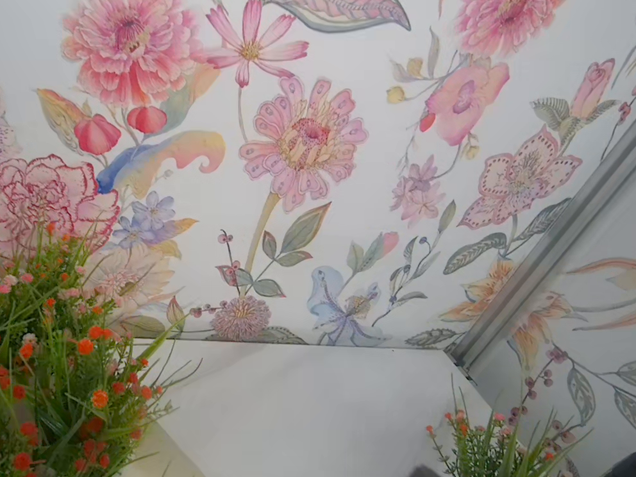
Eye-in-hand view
Which of the two, the spot at pixel (619, 352) or the spot at pixel (278, 458), is further from the camera?
=> The spot at pixel (619, 352)
Which of the two, the spot at pixel (458, 336) or the spot at pixel (254, 142), is further from the camera?
=> The spot at pixel (458, 336)
Which of the two, the spot at pixel (24, 473) or the spot at pixel (569, 443), is further from the camera?
=> The spot at pixel (569, 443)
